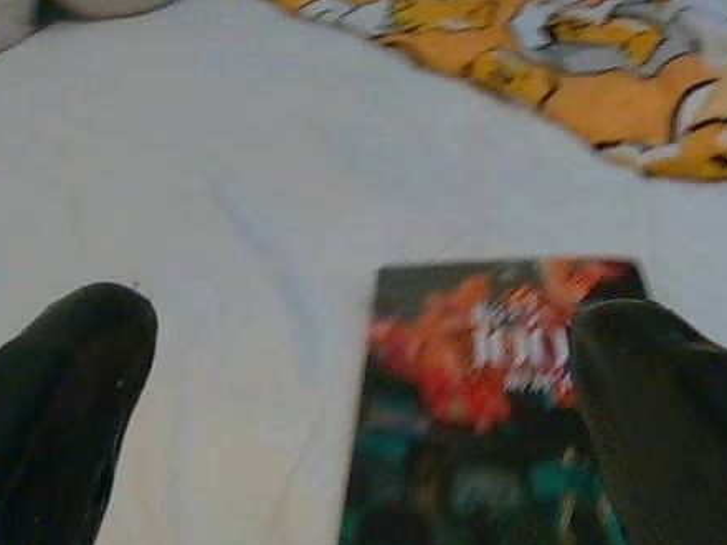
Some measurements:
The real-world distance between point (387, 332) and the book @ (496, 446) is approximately 0.086 meters.
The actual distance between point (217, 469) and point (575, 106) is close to 0.404 meters.
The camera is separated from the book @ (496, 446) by 0.292 meters.
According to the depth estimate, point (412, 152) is 0.529 meters from the camera.
